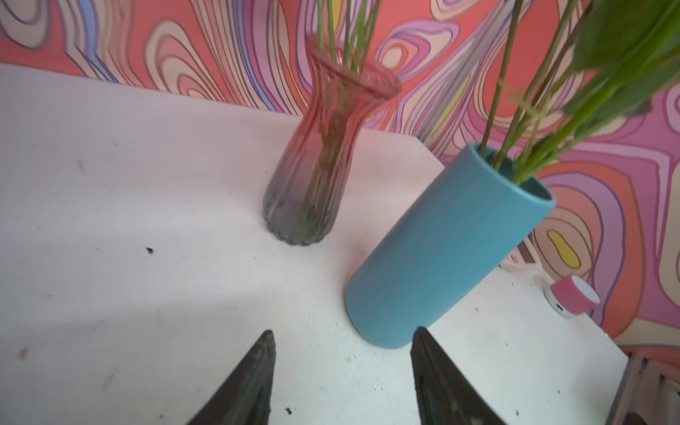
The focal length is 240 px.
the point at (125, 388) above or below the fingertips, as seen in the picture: below
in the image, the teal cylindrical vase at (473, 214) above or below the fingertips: above
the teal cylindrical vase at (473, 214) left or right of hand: right
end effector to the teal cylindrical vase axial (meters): 0.087
